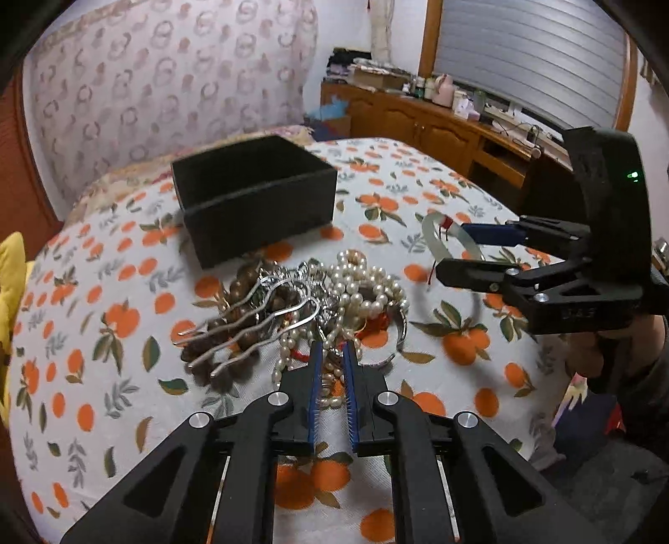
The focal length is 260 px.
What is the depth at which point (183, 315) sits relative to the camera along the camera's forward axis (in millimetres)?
162

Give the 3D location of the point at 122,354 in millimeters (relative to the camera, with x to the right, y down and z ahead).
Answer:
(-152, 50, 133)

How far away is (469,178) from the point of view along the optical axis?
47.81 inches

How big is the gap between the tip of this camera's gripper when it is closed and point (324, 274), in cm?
6.1

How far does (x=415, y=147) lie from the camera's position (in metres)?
1.378

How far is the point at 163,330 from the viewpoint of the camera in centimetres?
15.2

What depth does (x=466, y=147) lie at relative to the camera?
1.101 metres

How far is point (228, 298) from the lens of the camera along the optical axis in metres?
0.164

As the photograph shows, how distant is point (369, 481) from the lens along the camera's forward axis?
0.349 feet

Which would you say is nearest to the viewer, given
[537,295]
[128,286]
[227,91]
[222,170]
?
[537,295]

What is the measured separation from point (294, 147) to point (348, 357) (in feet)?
0.742

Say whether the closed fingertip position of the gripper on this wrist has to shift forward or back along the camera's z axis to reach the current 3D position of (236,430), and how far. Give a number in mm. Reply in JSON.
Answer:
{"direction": "back", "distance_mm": 70}

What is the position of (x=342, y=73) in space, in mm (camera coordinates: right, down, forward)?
(64, -1734, 1590)

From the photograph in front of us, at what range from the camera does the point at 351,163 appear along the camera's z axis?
0.348 meters

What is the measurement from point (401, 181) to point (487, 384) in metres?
0.275

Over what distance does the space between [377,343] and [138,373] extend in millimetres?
164

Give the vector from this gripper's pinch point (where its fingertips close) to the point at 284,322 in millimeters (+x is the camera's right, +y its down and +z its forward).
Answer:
(-30, -12, 23)

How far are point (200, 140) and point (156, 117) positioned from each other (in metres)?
0.438

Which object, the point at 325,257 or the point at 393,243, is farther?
the point at 393,243

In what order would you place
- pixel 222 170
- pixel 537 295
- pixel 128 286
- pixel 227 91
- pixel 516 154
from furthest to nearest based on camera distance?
pixel 227 91 > pixel 516 154 > pixel 222 170 > pixel 128 286 > pixel 537 295

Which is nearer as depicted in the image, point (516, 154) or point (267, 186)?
point (267, 186)

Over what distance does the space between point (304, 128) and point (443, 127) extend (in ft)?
2.606

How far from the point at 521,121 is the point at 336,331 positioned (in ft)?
5.860

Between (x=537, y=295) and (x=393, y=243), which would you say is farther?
(x=393, y=243)

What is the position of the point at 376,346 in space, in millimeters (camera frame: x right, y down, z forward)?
(28, 40, 162)

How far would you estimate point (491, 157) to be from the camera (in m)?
1.008

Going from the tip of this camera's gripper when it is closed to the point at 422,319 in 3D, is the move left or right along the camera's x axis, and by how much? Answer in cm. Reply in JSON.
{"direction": "right", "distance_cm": 6.5}
